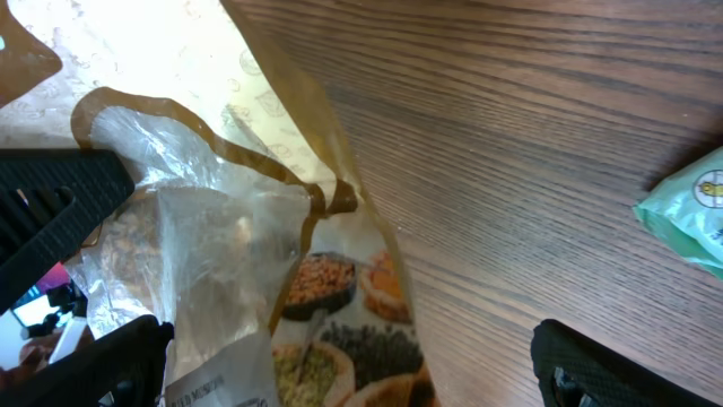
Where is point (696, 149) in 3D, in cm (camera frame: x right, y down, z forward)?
(12.4, -1.9, 13.4)

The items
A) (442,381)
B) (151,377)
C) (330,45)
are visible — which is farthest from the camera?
(442,381)

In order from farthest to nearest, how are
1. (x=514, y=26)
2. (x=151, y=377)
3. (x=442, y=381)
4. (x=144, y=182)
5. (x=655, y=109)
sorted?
(x=442, y=381) → (x=514, y=26) → (x=655, y=109) → (x=144, y=182) → (x=151, y=377)

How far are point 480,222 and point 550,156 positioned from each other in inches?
2.24

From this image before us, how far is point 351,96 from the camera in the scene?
244 mm

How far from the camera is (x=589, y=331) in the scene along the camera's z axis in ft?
0.634

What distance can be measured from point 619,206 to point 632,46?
0.065m

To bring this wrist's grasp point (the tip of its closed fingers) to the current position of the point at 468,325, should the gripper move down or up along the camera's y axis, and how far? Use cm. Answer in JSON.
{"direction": "down", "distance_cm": 5.1}

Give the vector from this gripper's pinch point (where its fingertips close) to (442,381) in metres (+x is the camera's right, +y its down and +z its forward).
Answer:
(0.070, 0.115, 0.209)

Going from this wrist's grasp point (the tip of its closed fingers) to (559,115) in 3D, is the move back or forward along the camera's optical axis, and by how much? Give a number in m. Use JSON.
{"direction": "forward", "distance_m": 0.066}

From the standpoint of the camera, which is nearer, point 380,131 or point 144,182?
point 144,182

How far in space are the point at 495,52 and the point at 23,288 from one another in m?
0.197

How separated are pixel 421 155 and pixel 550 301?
0.360 ft

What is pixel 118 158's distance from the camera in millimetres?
109

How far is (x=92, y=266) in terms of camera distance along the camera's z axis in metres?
0.115

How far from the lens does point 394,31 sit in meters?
0.202

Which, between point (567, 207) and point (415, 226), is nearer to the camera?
point (567, 207)

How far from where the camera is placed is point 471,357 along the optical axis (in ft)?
0.875

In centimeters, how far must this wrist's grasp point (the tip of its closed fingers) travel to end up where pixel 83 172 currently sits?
9.0

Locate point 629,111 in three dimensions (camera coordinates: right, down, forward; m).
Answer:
(0.107, -0.036, 0.143)

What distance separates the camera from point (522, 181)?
185mm

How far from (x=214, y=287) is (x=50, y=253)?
5.5cm

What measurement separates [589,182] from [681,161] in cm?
3.3

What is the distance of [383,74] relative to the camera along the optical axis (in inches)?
8.61

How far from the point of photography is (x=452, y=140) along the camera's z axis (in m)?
0.205

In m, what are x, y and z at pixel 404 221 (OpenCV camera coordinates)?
(0.033, 0.013, 0.257)

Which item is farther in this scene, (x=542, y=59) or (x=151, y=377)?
(x=542, y=59)
